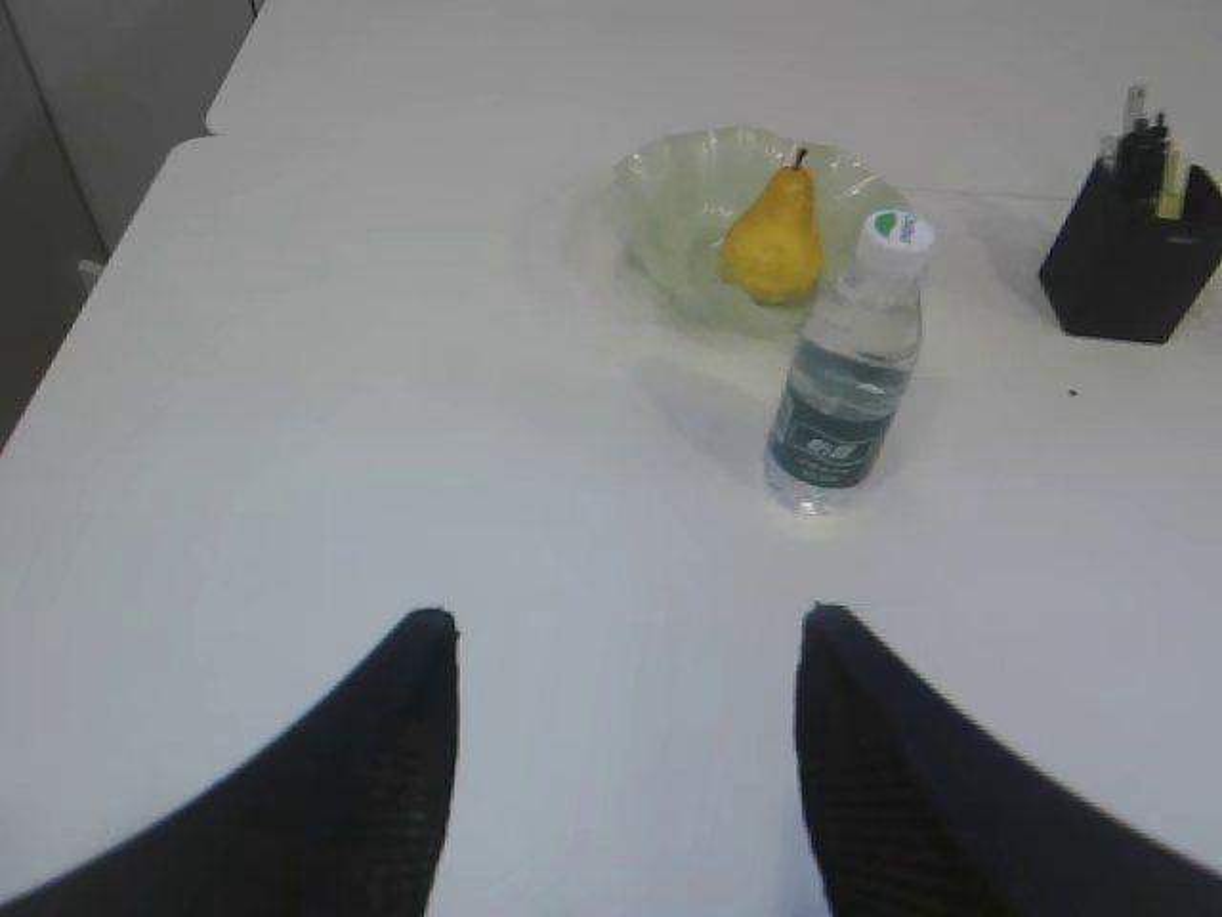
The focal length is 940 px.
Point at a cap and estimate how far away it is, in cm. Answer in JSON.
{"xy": [898, 239], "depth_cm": 40.6}
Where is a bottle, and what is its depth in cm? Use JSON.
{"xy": [854, 362], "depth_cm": 44.1}
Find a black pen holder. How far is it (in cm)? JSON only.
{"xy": [1121, 276], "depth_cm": 61.0}
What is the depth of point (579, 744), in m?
0.416
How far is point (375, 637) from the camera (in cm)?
44.3
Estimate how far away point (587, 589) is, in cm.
47.1
